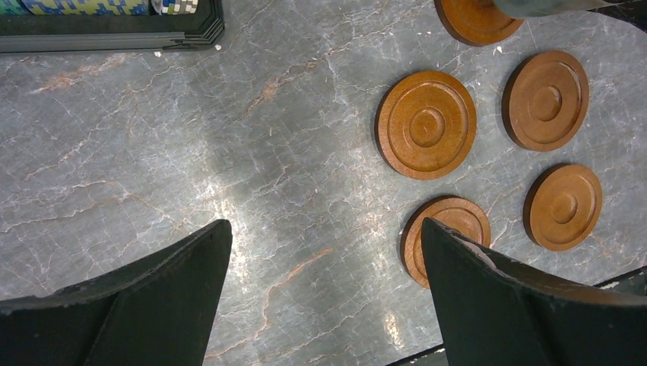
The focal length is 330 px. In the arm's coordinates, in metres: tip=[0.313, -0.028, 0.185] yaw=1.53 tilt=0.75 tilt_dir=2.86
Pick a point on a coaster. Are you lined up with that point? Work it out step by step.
Coaster: pixel (425, 129)
Spot straight below the gripper: (286, 175)
Offset right in the image ≈ 0.142 m
Offset up in the image ≈ 0.045 m
Image right, in the arm's axes = (cos(yaw), sin(yaw)) = (cos(1.53), sin(1.53)) = (0.041, 0.999)
Image up, in the arm's axes = (-sin(yaw), cos(yaw)) = (-0.999, 0.041)
Move = offset right · image right + offset up · image up = 0.142 · (0.041, 0.999) + 0.045 · (-0.999, 0.041) = (-0.039, 0.144) m
Goal = tip + move = (0.313, -0.028) + (-0.039, 0.144) = (0.274, 0.116) m
Length of the move = √((-0.039)² + 0.144²) = 0.149 m
Lined up (within 0.02 m)? 0.149 ≥ 0.02, so no
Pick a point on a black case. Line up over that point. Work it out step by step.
Black case: pixel (39, 33)
Spot straight below the gripper: (286, 175)
Offset right in the image ≈ -0.161 m
Offset up in the image ≈ 0.106 m
Image right, in the arm's axes = (cos(yaw), sin(yaw)) = (cos(1.53), sin(1.53)) = (0.041, 0.999)
Image up, in the arm's axes = (-sin(yaw), cos(yaw)) = (-0.999, 0.041)
Move = offset right · image right + offset up · image up = -0.161 · (0.041, 0.999) + 0.106 · (-0.999, 0.041) = (-0.112, -0.156) m
Goal = tip + move = (0.313, -0.028) + (-0.112, -0.156) = (0.201, -0.184) m
Length of the move = √((-0.112)² + (-0.156)²) = 0.192 m
Lined up before the move (within 0.02 m)? 0.192 ≥ 0.02, so no
